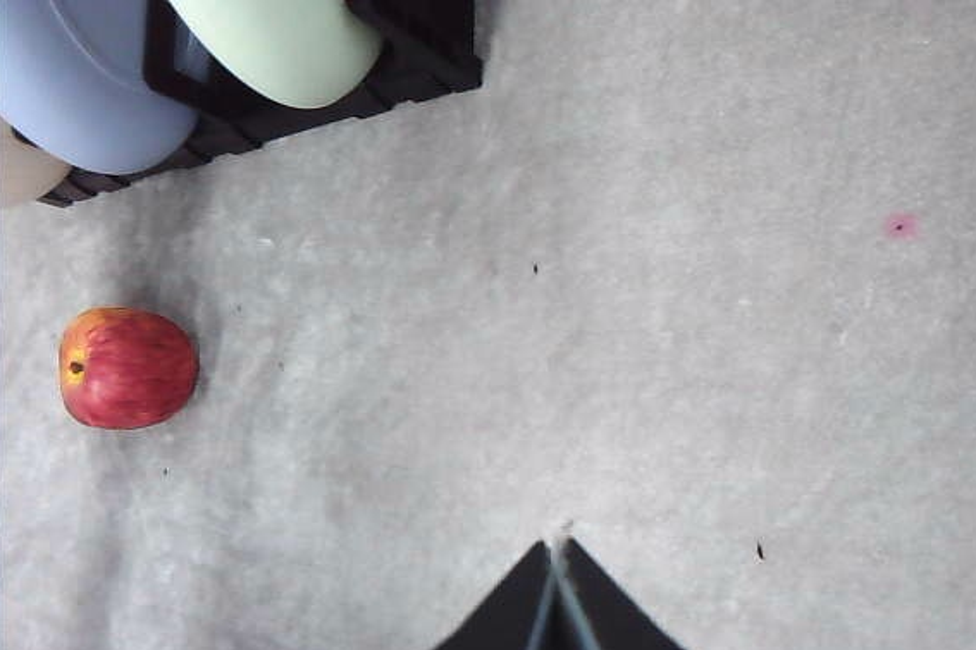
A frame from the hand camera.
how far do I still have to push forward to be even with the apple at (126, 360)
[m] Depth-wise, along the approach, the apple at (126, 360) lies in front of the fingers by 0.312 metres.
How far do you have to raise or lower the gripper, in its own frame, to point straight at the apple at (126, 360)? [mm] The TCP, moving up or down in the gripper frame to center on the apple at (126, 360), needs to go 62 millimetres down.
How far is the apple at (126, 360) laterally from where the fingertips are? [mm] Seen from the wrist camera, the apple at (126, 360) is offset from the fingertips by 247 millimetres to the left.
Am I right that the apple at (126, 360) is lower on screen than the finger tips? No.
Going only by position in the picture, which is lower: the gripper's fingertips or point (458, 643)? In the picture, point (458, 643) appears lower than the gripper's fingertips.
